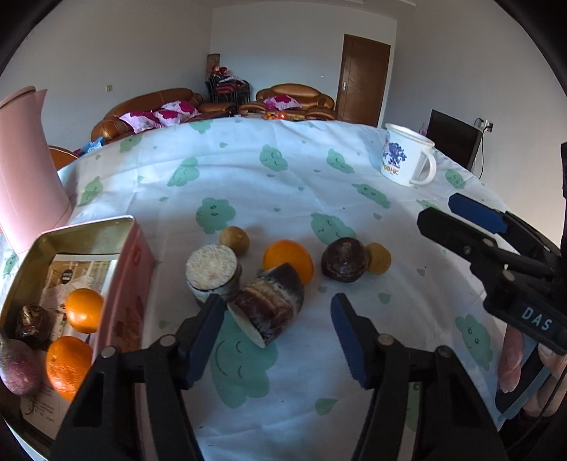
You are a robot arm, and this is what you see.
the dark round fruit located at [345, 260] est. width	39 millimetres
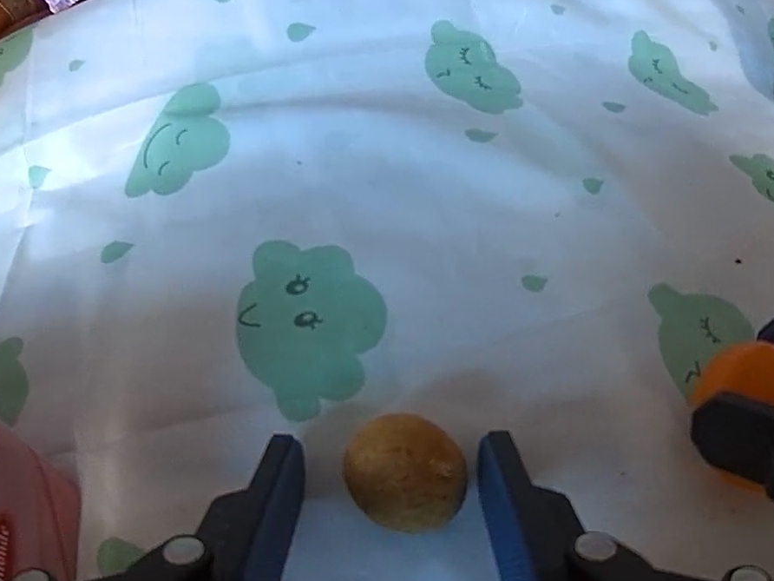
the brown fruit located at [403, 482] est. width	28 millimetres
